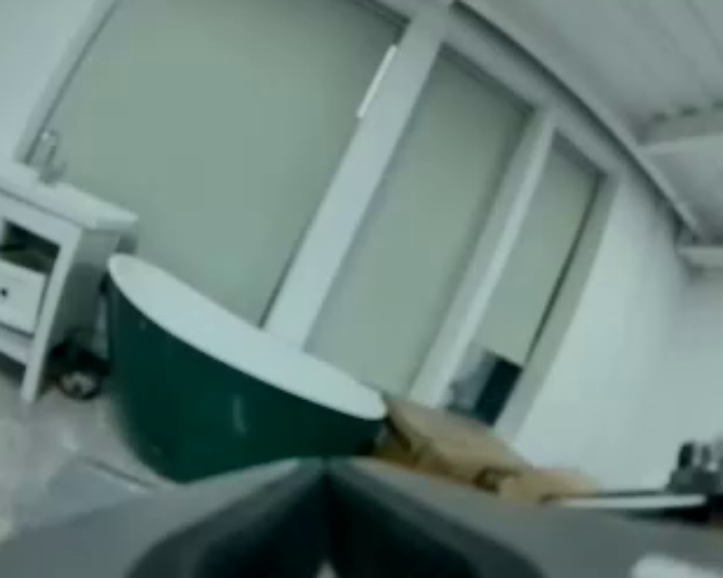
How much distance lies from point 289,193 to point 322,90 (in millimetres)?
619

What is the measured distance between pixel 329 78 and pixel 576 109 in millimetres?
1651

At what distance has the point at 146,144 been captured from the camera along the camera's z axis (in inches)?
61.34

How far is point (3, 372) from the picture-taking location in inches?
40.91

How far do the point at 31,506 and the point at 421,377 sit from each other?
1.961m

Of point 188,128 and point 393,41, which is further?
point 393,41

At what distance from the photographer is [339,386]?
1678mm

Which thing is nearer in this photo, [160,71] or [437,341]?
[160,71]

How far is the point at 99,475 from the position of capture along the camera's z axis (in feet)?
3.046

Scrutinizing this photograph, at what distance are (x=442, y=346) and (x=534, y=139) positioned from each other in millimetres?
1422

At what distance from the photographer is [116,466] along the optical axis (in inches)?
39.99

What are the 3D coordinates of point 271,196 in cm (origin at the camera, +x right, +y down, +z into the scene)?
(-47.8, -50.0, 181.3)

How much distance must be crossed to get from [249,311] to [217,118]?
1.060 metres

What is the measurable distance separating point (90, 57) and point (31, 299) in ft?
4.572

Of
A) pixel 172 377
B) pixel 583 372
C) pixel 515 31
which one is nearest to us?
pixel 172 377

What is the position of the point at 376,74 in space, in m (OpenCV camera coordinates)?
(0.111, -1.250, 1.880)

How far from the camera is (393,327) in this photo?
2.091 meters

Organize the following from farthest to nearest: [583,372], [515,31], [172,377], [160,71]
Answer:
[583,372]
[515,31]
[160,71]
[172,377]

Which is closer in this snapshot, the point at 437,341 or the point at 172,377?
the point at 172,377

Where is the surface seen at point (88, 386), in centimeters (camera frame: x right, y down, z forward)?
(-120.5, 44.3, 127.3)

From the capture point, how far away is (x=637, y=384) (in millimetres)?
2596

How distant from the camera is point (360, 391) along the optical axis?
5.459ft

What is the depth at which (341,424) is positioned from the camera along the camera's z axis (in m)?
1.276
